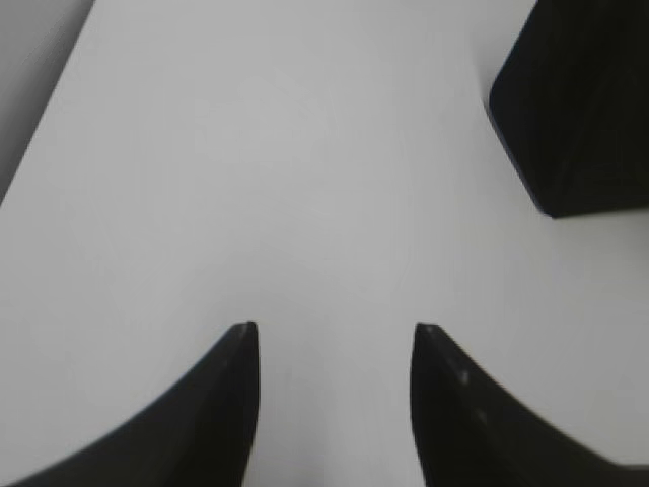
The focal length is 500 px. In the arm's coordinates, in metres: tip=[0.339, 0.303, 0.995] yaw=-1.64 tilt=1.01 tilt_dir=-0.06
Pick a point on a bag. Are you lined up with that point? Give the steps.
Bag: pixel (578, 112)
Spot straight below the gripper: below the image
Gap right in the image ~ 0.178 m
Gap up in the image ~ 0.242 m
Image right, in the arm's axes = (cos(yaw), sin(yaw)) = (cos(-1.64), sin(-1.64)) = (-0.069, -0.998)
Image up, in the arm's axes = (-sin(yaw), cos(yaw)) = (0.998, -0.069)
Move = gap right * image right + gap up * image up = 0.178 * (-0.069, -0.998) + 0.242 * (0.998, -0.069) = (0.229, -0.194) m
Goal = tip + move = (0.339, 0.303) + (0.229, -0.194) = (0.568, 0.109) m
Distance to move = sqrt(0.229**2 + (-0.194)**2) = 0.300 m
Lined up (within 0.02 m)? 0.300 >= 0.02, so no
